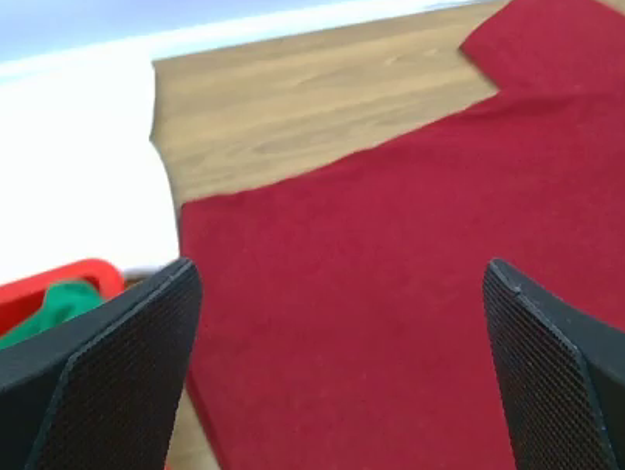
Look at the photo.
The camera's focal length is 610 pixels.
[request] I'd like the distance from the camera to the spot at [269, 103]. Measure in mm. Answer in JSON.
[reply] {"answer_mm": 563}
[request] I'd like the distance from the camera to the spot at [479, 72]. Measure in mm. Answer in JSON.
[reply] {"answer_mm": 581}
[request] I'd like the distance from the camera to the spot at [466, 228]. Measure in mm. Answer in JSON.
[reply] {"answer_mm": 485}
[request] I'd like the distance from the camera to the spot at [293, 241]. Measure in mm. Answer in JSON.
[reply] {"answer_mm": 481}
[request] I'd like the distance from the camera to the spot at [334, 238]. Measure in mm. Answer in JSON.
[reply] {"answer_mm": 482}
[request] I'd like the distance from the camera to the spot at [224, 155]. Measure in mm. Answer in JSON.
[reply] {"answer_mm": 531}
